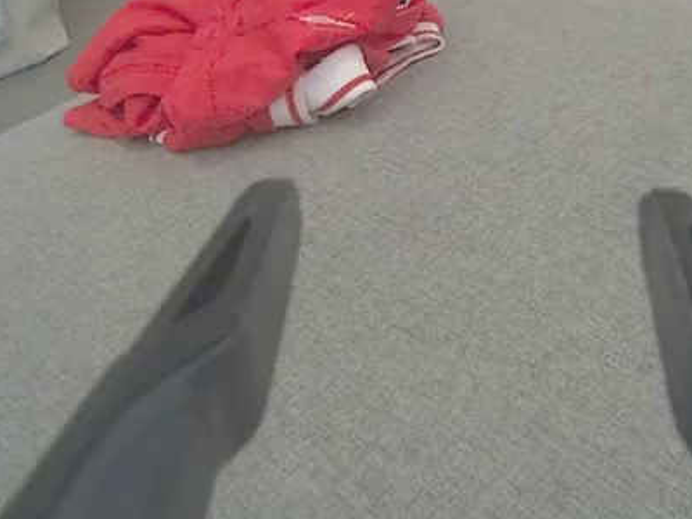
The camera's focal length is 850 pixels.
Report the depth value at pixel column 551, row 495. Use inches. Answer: 9.2 in
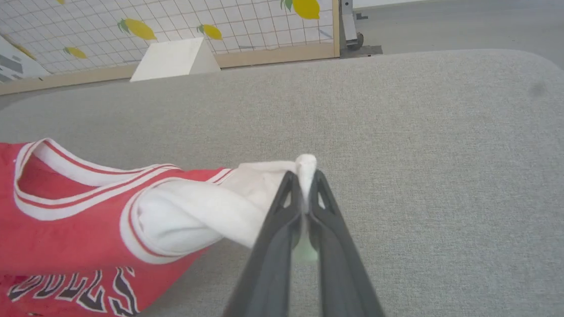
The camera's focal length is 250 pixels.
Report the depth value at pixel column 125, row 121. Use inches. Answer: 15.6 in
